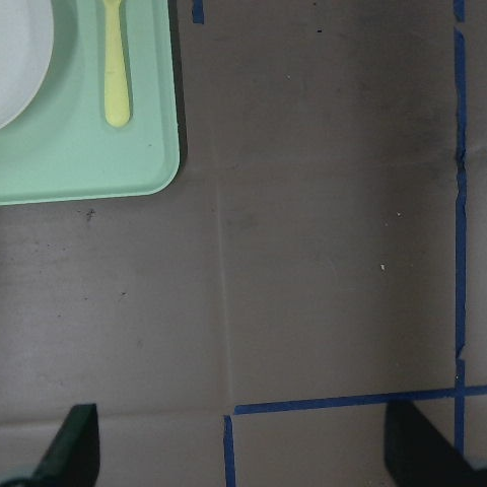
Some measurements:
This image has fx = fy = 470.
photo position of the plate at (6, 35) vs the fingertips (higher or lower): higher
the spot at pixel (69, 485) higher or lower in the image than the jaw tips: lower
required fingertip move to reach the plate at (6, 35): 7.4 inches to the left, 8.5 inches up, 10.9 inches forward
